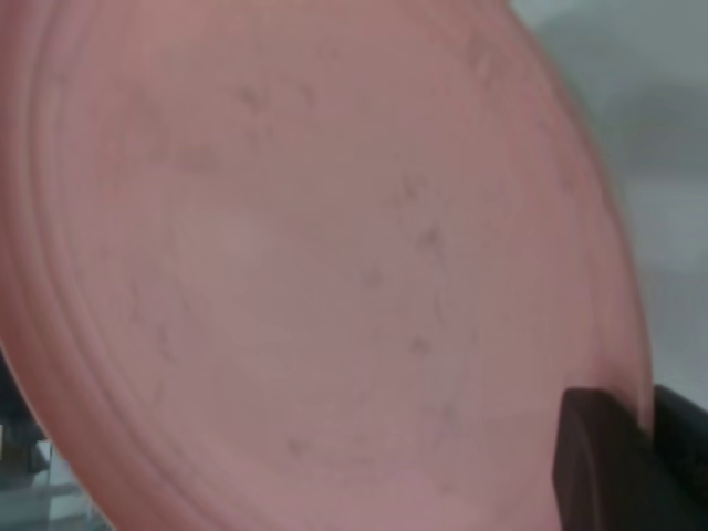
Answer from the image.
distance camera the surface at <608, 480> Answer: 9.3 centimeters
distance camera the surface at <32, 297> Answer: 20.4 centimeters
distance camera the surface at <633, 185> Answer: 21.7 centimeters
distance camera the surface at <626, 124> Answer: 21.9 centimeters
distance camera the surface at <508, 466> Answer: 14.5 centimeters
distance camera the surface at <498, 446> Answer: 14.6 centimeters
